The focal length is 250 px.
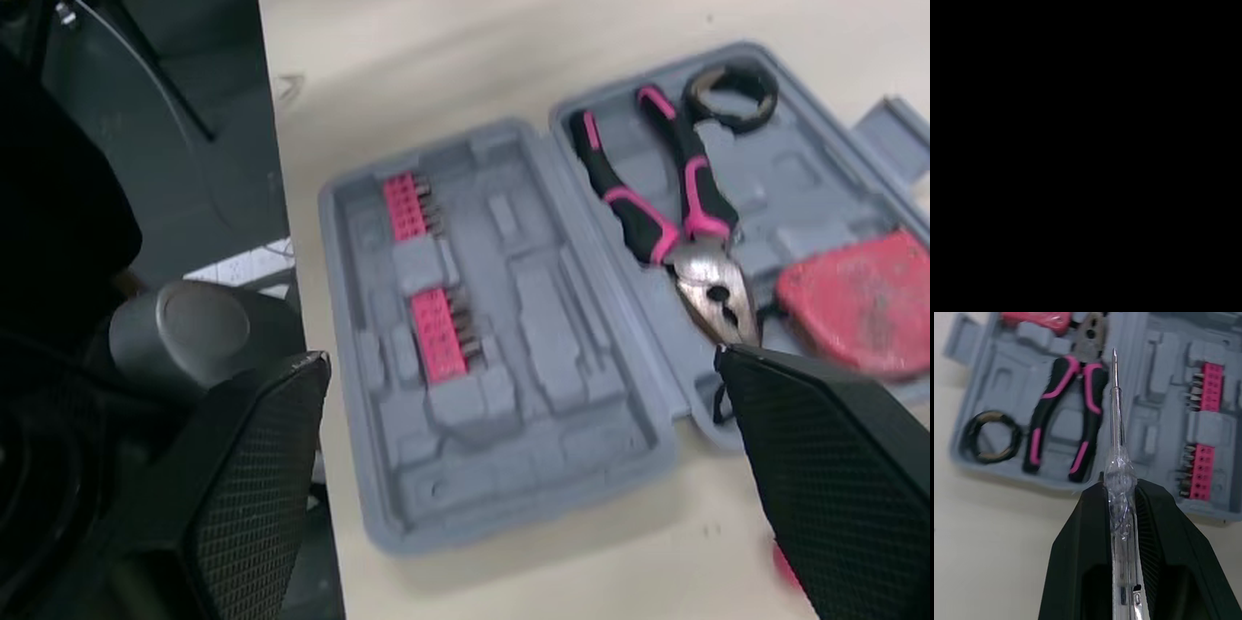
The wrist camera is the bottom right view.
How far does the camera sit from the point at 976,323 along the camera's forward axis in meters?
0.232

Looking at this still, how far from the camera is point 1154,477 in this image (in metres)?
0.200

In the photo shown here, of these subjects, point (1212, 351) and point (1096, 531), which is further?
point (1212, 351)

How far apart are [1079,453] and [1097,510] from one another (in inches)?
5.10

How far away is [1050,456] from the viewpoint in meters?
0.203

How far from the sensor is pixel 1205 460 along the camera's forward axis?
19.8cm

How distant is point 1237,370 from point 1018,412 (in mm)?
193

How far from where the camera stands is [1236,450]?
20.2 centimetres

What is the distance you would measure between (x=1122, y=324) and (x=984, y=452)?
164 millimetres

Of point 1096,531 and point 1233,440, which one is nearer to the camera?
point 1096,531

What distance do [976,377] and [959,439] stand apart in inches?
2.13

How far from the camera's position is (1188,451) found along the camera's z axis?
203mm

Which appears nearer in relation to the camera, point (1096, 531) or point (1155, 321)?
point (1096, 531)

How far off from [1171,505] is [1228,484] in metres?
0.156

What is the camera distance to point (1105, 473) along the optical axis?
102 mm

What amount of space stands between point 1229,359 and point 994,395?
0.674 ft

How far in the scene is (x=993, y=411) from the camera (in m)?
0.208

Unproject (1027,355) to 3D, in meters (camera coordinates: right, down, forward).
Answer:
(-0.052, -0.095, 0.220)

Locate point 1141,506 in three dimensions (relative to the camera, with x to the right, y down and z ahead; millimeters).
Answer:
(17, 13, 81)

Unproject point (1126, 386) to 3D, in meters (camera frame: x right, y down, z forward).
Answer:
(0.033, -0.067, 0.212)

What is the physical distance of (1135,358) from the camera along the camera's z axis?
21.6cm
